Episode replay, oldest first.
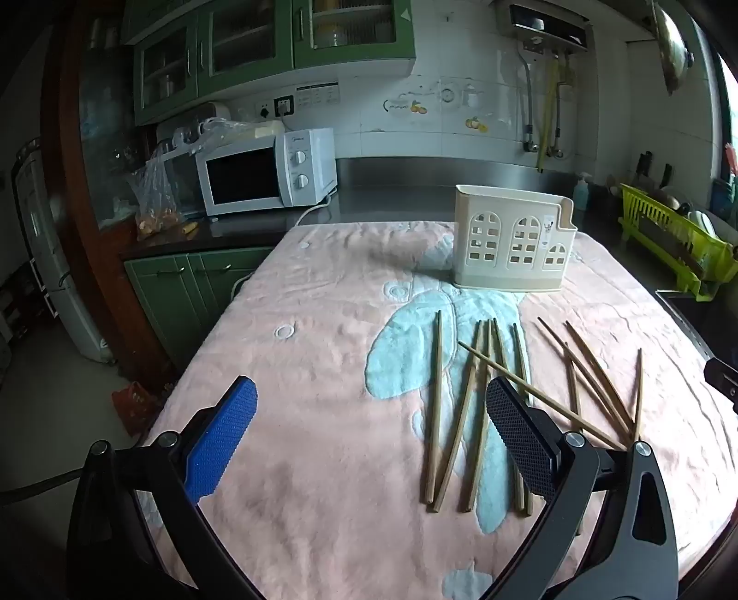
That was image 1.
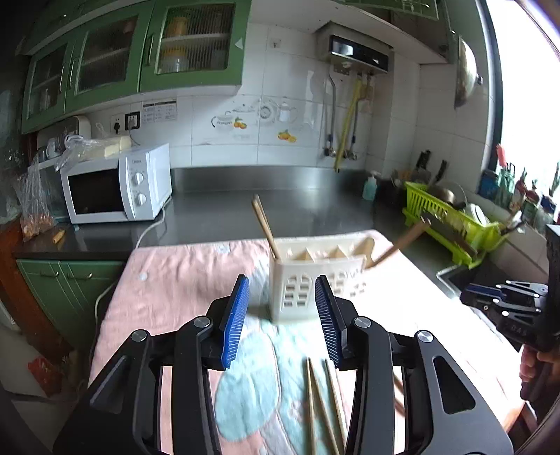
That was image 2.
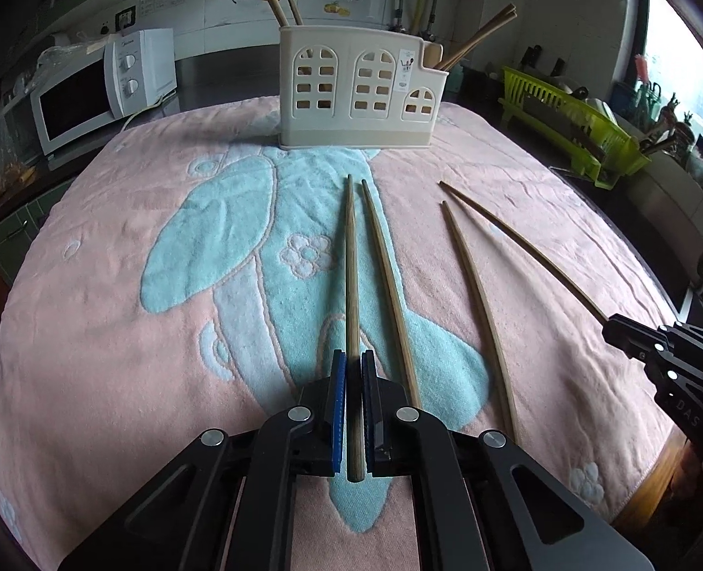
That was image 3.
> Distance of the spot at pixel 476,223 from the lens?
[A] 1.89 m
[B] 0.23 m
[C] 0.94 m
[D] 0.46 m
B
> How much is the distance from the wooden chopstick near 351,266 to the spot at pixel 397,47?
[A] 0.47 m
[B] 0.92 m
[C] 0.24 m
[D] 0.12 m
C
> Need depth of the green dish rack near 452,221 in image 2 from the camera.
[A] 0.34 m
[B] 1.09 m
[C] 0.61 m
C
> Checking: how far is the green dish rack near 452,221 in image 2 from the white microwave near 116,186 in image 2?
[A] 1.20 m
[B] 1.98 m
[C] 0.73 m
A
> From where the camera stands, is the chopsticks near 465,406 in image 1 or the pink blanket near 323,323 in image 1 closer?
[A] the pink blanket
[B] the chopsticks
B
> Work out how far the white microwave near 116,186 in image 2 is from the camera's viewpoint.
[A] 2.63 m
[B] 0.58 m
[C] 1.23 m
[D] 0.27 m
B
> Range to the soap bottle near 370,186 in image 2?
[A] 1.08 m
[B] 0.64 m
A
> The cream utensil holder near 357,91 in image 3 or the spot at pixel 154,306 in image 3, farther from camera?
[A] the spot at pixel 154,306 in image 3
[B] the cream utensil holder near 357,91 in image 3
B
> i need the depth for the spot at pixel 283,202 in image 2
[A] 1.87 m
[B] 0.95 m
B
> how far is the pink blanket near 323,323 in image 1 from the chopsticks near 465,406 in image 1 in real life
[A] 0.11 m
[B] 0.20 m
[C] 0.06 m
B
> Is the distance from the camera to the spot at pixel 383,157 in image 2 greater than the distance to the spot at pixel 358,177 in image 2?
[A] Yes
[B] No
B
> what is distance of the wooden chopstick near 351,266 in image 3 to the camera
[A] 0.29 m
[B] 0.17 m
B
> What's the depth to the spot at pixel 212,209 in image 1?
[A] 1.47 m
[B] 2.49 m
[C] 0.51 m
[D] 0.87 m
D
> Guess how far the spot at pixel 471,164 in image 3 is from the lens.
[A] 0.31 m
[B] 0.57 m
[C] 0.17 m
A
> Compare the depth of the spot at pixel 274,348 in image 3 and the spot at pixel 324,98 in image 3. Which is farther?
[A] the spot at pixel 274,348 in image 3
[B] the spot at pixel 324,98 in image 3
B
